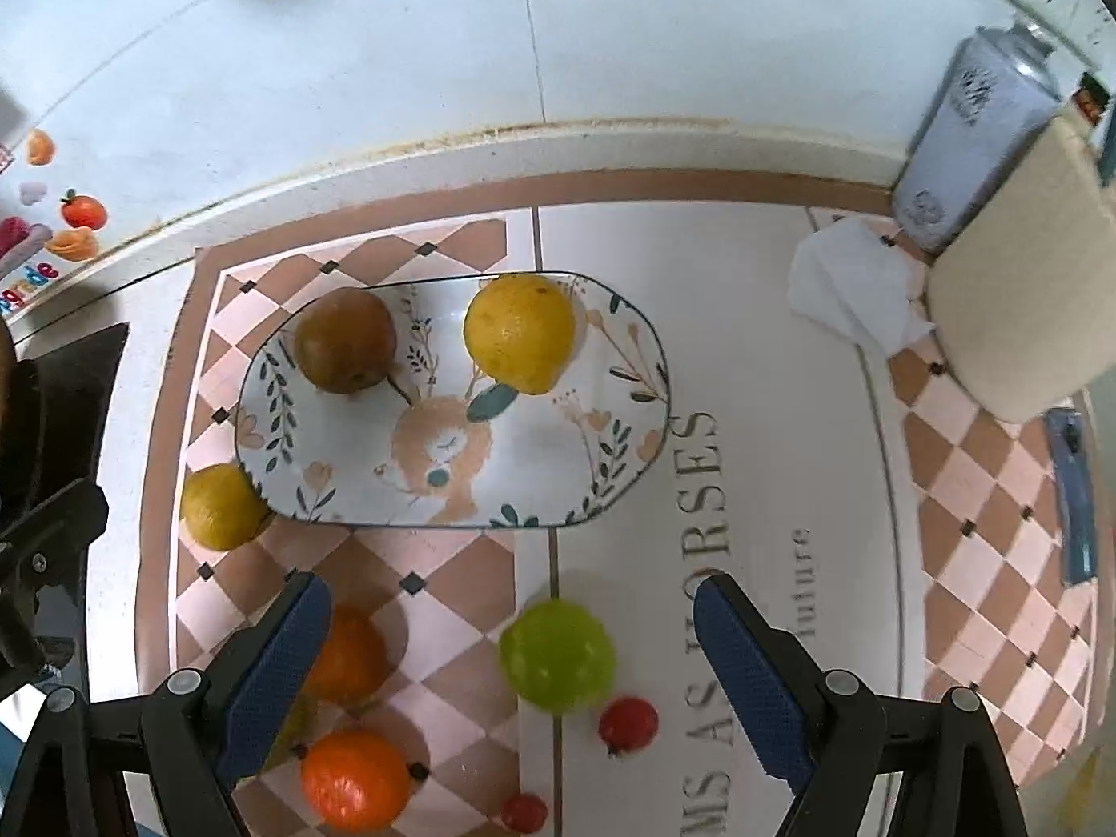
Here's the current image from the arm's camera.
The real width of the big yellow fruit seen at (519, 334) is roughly 0.065m.
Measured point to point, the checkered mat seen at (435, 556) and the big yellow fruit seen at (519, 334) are 0.137m apart.
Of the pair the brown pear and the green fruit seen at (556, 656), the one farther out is the brown pear.
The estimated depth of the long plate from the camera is 0.278m.
